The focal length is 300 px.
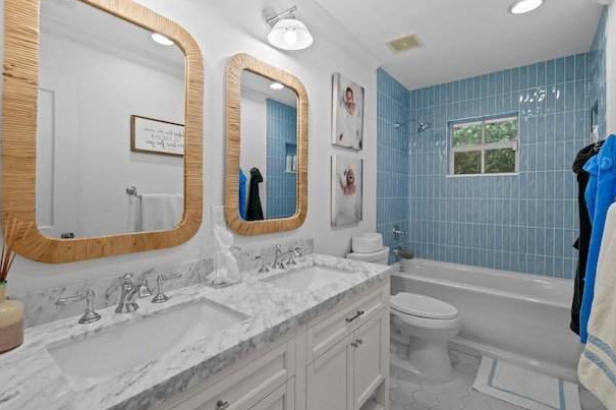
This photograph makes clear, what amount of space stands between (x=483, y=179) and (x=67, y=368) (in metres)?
3.42

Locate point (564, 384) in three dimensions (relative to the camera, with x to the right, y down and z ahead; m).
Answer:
(1.71, 1.19, 2.02)

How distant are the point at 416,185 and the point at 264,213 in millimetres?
2380

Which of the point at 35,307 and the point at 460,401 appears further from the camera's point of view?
the point at 460,401

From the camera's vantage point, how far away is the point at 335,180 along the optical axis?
7.17 ft

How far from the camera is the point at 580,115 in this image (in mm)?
2590

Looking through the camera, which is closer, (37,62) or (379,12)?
(37,62)

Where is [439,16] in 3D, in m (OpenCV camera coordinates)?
(0.90, -1.30, 2.04)

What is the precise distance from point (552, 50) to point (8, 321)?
3.68 meters

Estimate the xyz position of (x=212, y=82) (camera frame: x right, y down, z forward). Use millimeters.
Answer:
(-453, -578, 1388)

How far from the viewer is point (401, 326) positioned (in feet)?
7.19

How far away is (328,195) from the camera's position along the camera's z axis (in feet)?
7.13

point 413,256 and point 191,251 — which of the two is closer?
point 191,251

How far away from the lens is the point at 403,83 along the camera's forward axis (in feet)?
10.8

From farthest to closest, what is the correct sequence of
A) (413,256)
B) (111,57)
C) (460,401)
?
(413,256) > (460,401) > (111,57)

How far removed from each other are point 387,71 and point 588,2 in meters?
1.45

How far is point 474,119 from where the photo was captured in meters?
3.14

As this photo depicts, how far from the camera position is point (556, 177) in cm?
272

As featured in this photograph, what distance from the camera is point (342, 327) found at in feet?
4.28

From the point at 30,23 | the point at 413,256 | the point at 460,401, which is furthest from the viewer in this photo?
the point at 413,256

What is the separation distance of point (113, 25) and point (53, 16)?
0.18 m

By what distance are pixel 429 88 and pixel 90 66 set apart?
3290 mm

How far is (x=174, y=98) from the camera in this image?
124cm
